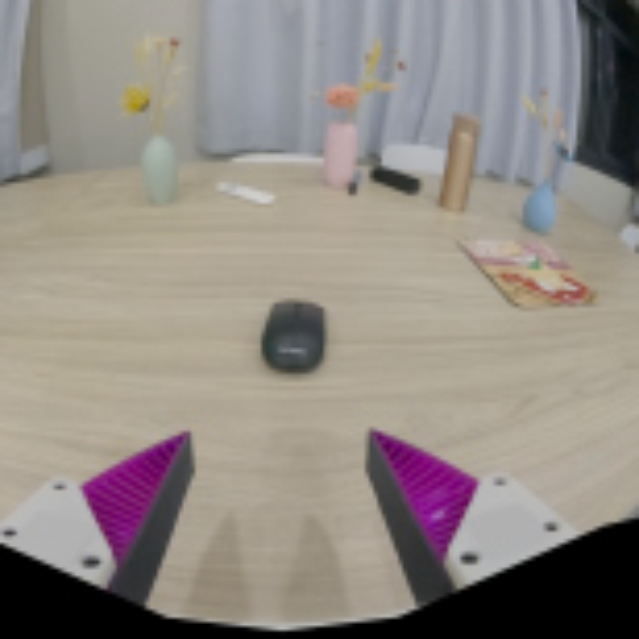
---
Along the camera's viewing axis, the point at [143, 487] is 104 millimetres out.
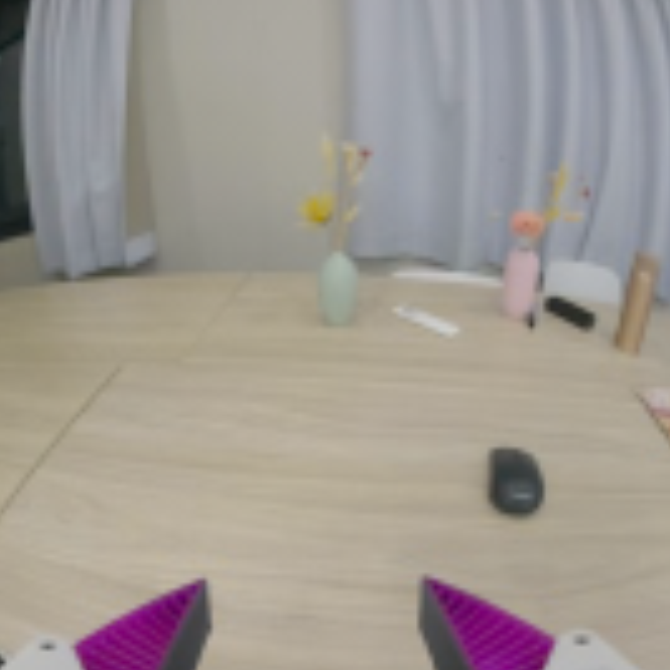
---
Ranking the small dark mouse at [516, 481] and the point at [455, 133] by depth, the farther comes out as the point at [455, 133].
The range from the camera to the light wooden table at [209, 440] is 511 millimetres.
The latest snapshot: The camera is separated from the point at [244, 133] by 1338 millimetres.
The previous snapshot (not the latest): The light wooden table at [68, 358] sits 306 millimetres from the camera.
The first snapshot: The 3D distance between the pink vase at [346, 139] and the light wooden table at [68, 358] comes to 658 millimetres.
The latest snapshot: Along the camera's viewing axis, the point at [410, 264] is 1521 millimetres out.
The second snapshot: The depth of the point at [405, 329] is 813 millimetres.
